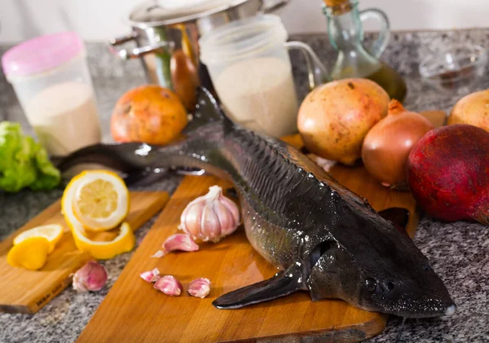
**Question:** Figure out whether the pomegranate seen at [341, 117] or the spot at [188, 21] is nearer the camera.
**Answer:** pomegranate seen at [341, 117]

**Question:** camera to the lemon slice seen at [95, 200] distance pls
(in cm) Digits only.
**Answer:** 100.2

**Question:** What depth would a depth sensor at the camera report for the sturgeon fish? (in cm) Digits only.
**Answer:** 83.4

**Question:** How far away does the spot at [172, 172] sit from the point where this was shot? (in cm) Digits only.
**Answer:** 113.6

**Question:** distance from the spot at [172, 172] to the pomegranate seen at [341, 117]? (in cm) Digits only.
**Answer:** 25.7

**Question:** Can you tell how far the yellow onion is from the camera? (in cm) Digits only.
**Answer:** 91.2

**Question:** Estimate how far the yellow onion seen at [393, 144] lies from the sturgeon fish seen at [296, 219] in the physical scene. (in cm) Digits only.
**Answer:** 14.3

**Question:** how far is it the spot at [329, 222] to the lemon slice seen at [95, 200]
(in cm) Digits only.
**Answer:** 30.4

